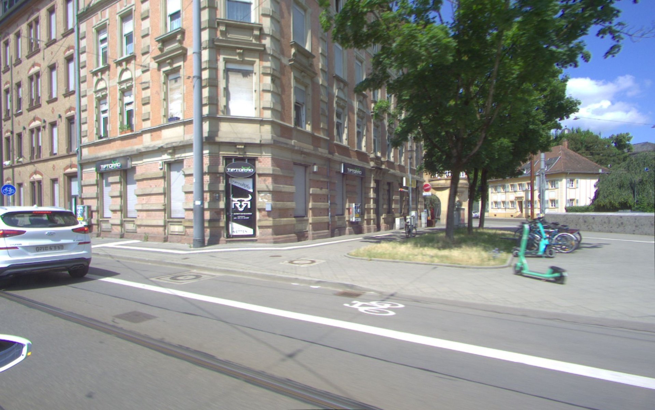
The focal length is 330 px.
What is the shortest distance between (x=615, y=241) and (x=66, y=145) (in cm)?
3057

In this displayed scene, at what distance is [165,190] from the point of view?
47.9 ft

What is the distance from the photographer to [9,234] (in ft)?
20.6

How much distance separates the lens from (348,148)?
1968 cm

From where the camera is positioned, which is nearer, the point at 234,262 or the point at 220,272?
the point at 220,272

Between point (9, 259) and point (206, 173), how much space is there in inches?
290

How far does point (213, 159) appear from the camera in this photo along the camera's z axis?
13.2m

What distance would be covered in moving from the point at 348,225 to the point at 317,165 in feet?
15.7

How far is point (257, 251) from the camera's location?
37.4 ft

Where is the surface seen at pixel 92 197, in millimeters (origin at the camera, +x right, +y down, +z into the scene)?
(-12812, -693, 18201)

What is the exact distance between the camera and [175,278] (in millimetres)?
8115

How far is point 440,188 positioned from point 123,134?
1389 inches

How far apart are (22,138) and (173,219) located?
59.3 ft

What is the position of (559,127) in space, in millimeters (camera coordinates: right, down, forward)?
(14625, -5094, 21148)

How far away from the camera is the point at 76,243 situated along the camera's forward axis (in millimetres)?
7156

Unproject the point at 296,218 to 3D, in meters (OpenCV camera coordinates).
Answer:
(-1.45, 0.31, 15.40)

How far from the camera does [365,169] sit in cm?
2171

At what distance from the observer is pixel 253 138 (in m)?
13.4

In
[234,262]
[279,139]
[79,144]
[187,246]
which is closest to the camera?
[234,262]

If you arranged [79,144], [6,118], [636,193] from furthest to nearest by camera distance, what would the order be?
[636,193]
[6,118]
[79,144]

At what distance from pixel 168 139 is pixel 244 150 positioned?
3.67 meters

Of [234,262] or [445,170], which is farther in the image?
[445,170]

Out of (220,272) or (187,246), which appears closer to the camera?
(220,272)
